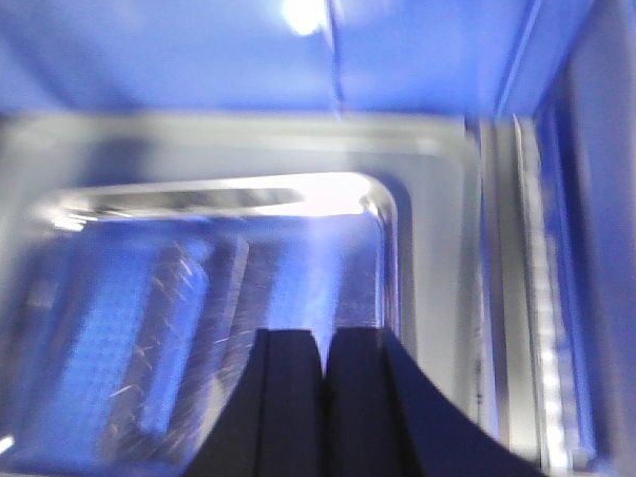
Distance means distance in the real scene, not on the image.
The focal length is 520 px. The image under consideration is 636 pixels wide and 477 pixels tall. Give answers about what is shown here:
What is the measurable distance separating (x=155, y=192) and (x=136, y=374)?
0.398ft

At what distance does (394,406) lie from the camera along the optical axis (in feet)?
0.286

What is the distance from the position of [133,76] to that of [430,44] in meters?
0.198

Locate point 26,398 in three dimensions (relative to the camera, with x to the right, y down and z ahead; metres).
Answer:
(-0.171, 0.094, 0.312)

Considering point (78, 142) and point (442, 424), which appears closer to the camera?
point (442, 424)

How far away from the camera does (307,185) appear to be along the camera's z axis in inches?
12.96

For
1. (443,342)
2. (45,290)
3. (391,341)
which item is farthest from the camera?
(45,290)

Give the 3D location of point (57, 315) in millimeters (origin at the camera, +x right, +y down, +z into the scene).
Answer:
(-162, 48, 328)

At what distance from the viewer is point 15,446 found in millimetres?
297

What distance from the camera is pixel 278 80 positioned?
1.050 ft

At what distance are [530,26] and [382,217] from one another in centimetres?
12.8

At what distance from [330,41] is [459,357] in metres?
0.185

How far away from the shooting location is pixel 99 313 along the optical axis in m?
0.322

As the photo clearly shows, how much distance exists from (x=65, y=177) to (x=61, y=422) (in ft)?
0.533

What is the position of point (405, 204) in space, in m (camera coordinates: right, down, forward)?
(0.053, -0.021, 0.317)

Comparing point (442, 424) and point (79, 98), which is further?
point (79, 98)

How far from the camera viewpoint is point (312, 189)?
32.8cm

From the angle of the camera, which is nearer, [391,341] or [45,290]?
[391,341]

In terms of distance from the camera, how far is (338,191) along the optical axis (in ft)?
1.053

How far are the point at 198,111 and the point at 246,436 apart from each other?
0.981ft

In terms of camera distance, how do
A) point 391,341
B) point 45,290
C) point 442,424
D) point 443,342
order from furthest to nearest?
point 45,290
point 443,342
point 391,341
point 442,424

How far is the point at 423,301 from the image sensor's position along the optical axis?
289mm

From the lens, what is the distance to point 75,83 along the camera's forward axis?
372 millimetres
